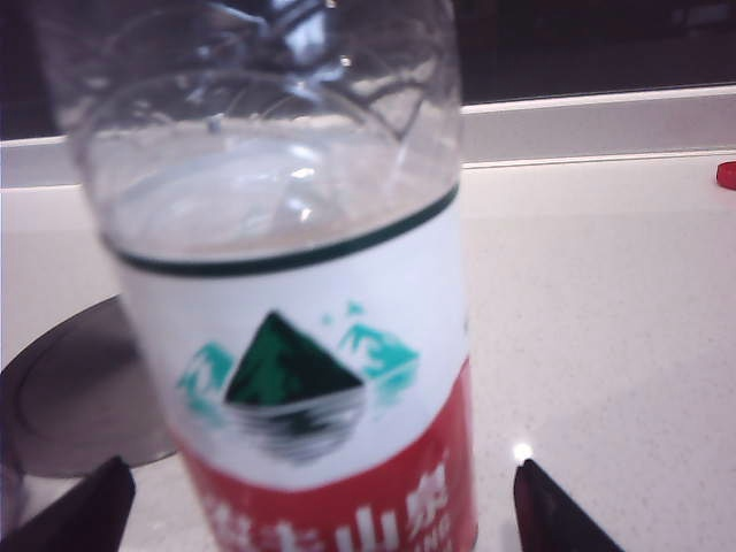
how far away is point (631, 386) from the camera in this shot
Answer:
Approximately 22.7 cm
depth check: point (641, 48) beyond point (162, 500)?
Answer:
Yes
Does the gap between the lens and point (612, 354) exceed 10 cm?
Answer:
Yes
Could you estimate how far point (166, 491) is from the camera?
Answer:
Approximately 20.5 cm
Which one is less deep in the scene, point (627, 414) or point (23, 291)?
Answer:
Point (627, 414)
Now find how far point (166, 491) is from point (162, 500).
Answer:
Approximately 0.4 cm
distance point (612, 354) and point (631, 386)
Answer:
Approximately 2.3 cm
